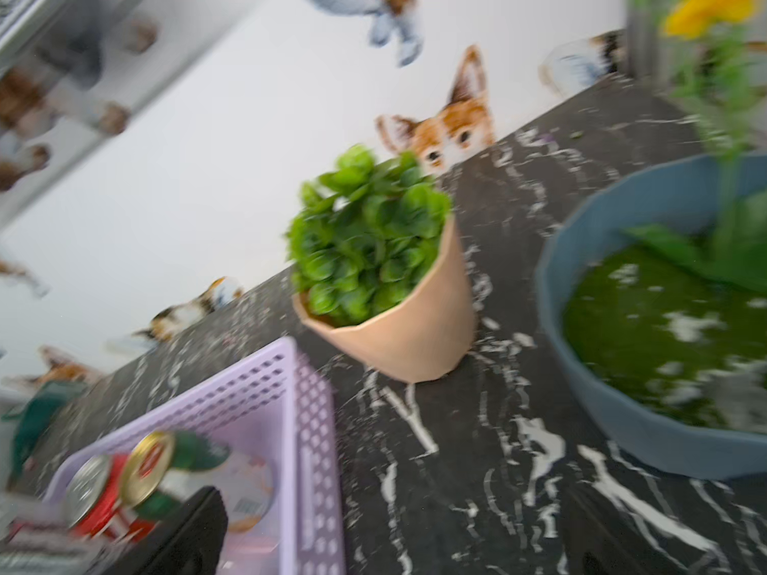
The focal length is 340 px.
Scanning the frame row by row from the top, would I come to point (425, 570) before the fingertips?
Nope.

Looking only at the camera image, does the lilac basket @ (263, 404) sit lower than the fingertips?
Nope.

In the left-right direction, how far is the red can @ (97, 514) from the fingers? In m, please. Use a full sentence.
I need to move sideways to line up with the red can @ (97, 514), and the move is 0.240 m left.

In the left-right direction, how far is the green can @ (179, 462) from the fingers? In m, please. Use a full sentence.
I need to move sideways to line up with the green can @ (179, 462), and the move is 0.166 m left.

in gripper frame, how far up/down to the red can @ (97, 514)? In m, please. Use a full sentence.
The TCP, moving up or down in the gripper's own frame to center on the red can @ (97, 514), needs to go 0.175 m down.

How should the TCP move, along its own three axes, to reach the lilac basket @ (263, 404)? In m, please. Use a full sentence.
The hand-frame displacement from the fingertips to the lilac basket @ (263, 404) is 0.146 m left, 0.171 m down and 0.232 m forward.

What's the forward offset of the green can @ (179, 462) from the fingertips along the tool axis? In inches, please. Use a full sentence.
The along-axis distance from the fingertips to the green can @ (179, 462) works out to 4.8 in.

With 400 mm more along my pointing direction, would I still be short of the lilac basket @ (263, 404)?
Nope.

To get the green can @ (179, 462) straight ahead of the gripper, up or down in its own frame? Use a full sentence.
To aim directly at the green can @ (179, 462), the end effector must shift, in its own frame, down.

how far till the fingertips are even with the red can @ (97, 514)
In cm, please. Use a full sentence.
The along-axis distance from the fingertips to the red can @ (97, 514) works out to 11.3 cm.

